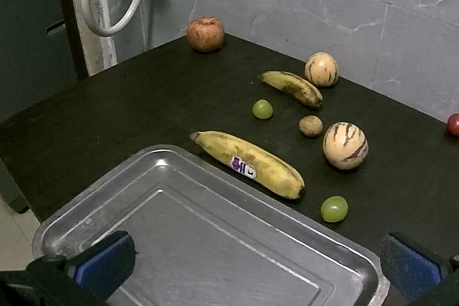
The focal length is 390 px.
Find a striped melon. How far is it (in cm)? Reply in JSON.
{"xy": [345, 144], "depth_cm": 41.6}
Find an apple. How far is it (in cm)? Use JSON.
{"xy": [205, 34], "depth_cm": 64.1}
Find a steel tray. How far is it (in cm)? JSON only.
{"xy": [88, 224], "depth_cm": 37.3}
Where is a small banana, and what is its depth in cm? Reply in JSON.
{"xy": [291, 87], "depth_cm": 55.0}
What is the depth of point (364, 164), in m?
0.456
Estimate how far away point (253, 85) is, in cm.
58.9
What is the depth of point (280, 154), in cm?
46.8
